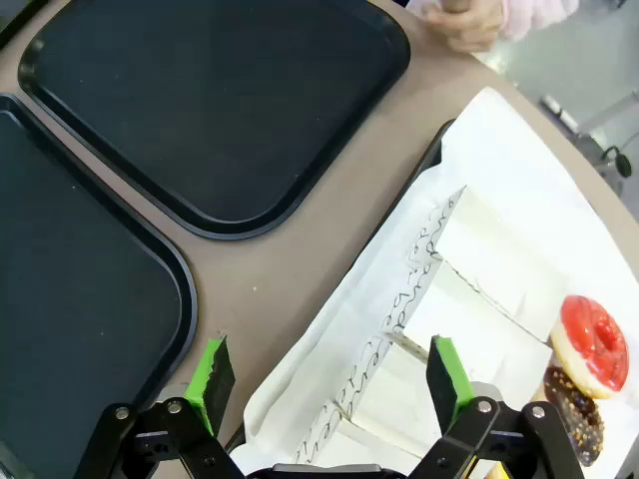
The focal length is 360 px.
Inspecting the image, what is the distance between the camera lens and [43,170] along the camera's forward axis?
0.893 feet

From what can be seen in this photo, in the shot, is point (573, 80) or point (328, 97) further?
point (573, 80)

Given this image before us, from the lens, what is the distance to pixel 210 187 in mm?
262

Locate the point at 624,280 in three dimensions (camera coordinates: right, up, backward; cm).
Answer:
(27.6, -2.7, -23.9)

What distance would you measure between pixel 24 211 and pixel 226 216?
21.3 centimetres

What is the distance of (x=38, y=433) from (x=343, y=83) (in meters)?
0.418

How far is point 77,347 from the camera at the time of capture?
0.250 m

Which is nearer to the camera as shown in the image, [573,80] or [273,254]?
[273,254]

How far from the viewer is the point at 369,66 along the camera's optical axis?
0.915ft

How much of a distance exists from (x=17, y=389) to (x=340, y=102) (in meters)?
0.393

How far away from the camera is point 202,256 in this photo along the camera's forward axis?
25.5cm

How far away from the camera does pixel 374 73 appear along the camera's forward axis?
0.278 metres

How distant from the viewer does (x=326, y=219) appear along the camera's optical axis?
0.258m

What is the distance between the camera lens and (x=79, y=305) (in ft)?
0.836

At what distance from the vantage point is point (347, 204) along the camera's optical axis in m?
0.259

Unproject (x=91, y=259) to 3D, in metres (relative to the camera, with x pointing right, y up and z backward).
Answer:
(-0.182, -0.007, -0.260)

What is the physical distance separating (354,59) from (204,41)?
5.52 inches

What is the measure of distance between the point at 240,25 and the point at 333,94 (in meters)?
0.121

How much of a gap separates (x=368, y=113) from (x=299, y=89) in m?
0.061

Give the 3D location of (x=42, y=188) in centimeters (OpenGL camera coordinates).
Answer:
(-25.4, 5.9, -27.0)
